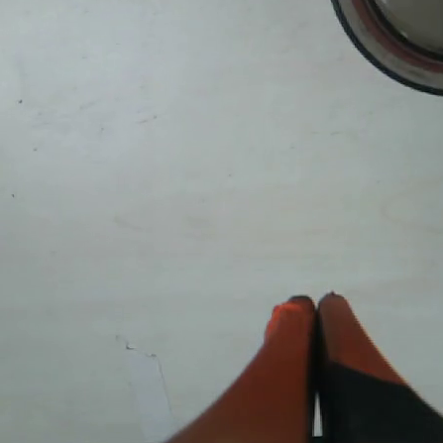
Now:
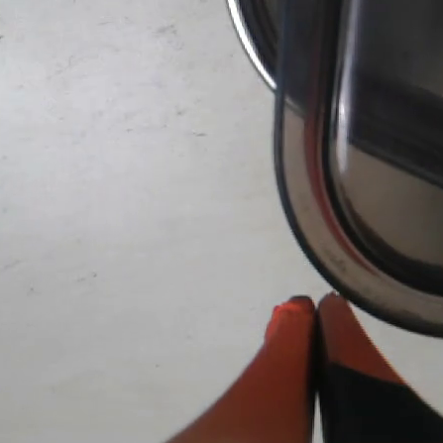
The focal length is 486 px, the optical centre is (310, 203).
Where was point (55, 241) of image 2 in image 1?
[137, 88]
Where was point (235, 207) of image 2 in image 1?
[283, 61]
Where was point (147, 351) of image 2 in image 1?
[207, 188]
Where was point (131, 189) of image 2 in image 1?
[199, 43]
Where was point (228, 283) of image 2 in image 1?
[275, 129]
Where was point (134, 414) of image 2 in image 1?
[194, 244]
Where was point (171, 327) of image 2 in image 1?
[227, 167]
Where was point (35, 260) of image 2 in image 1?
[119, 105]
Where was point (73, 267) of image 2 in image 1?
[150, 111]
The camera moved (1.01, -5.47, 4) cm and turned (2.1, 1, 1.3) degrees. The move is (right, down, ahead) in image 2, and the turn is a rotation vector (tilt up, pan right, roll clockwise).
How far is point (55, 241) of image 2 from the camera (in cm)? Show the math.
In image 1: (137, 88)
Lens distortion: small
Corrected for the turn = (137, 88) rotated by (-2.1, -1, -1.3) degrees = (126, 110)
Parallax in y = 110 - 241 = -131 px
Pixels from centre = 110 - 203 = -93 px
Depth = (focal length × move down - pixels from centre × move ahead) / parallax = (486 × (-5.47) - (-93) × 4) / (-131) = (-2658.42 - (-372)) / (-131) = -2286.42 / (-131) = 17.5 cm
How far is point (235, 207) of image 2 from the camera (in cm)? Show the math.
In image 1: (283, 61)
Lens distortion: small
Corrected for the turn = (283, 61) rotated by (-2.1, -1, -1.3) degrees = (272, 81)
Parallax in y = 81 - 207 = -126 px
Pixels from centre = 81 - 203 = -122 px
Depth = (focal length × move down - pixels from centre × move ahead) / parallax = (486 × (-5.47) - (-122) × 4) / (-126) = (-2658.42 - (-488)) / (-126) = -2170.42 / (-126) = 17.2 cm
